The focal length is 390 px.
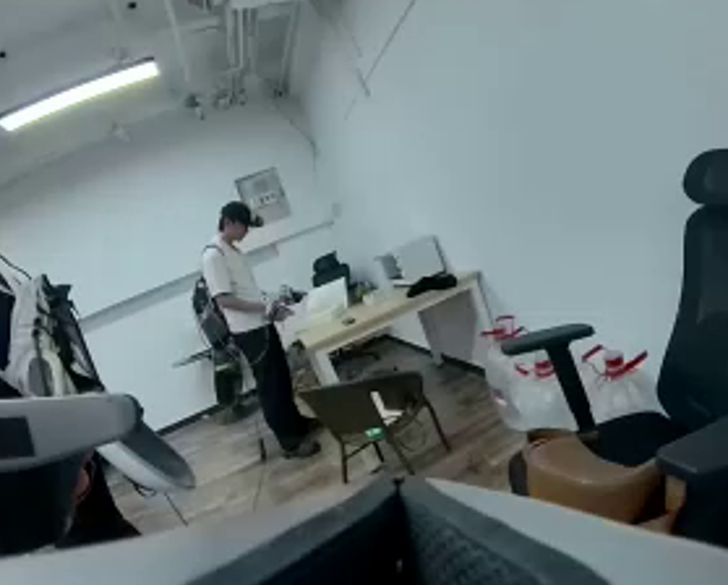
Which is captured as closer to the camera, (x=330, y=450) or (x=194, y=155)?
(x=330, y=450)

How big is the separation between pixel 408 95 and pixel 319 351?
1.48 metres

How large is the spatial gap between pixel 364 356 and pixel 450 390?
5.299 ft

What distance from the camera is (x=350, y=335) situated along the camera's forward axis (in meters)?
1.96

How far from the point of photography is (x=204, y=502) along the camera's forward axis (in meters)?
2.30

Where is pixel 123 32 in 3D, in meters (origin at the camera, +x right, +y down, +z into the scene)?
(-1.888, -1.981, 2.495)

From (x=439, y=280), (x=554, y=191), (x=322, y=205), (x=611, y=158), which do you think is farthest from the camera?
(x=322, y=205)

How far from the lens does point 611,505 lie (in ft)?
1.91

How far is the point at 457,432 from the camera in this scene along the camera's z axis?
2.00 m

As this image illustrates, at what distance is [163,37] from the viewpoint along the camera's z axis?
8.944ft

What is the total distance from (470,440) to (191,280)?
3.19 metres

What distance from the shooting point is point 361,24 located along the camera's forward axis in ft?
7.32

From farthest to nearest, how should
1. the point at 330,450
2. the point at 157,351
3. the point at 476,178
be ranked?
the point at 157,351
the point at 330,450
the point at 476,178

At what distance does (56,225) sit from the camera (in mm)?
3520

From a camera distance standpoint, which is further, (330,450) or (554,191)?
(330,450)

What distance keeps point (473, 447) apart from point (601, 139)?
1.48m

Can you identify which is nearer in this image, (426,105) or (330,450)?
(426,105)

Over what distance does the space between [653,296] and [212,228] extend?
3914mm

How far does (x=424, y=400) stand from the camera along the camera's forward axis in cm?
171.0

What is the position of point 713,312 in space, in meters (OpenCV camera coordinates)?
(0.848, 0.050, 0.751)

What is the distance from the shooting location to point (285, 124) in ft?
13.77

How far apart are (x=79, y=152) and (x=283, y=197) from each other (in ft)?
7.35

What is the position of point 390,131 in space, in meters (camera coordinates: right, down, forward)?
(0.159, -1.042, 2.439)
